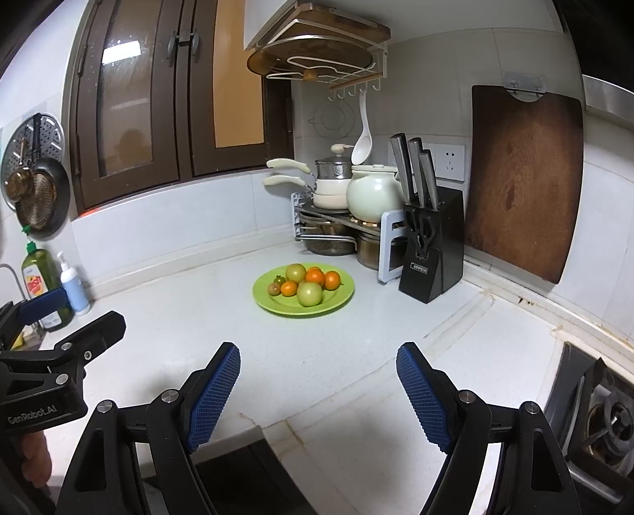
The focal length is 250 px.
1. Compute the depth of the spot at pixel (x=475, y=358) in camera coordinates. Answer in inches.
12.8
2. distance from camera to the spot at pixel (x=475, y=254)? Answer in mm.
536
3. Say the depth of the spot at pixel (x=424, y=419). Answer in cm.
7.5
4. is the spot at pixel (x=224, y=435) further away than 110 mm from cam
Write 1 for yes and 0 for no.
1
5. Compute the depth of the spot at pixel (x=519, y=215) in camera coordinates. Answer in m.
0.391
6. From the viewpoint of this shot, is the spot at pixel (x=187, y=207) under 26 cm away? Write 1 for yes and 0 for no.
0
